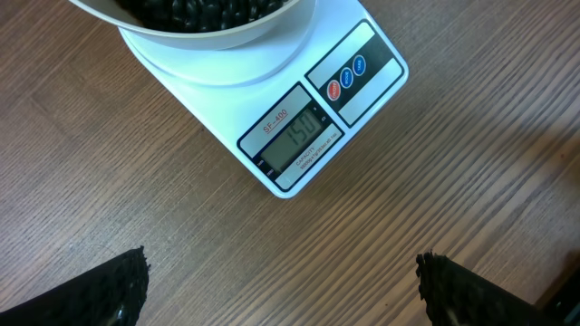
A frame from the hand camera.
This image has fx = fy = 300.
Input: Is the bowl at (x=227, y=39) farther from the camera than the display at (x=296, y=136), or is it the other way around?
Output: display
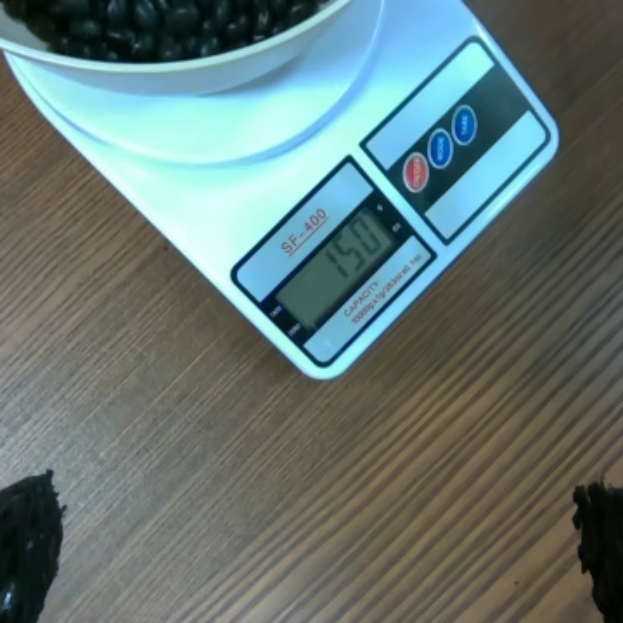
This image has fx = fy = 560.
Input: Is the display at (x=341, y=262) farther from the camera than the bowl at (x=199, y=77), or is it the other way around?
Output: display
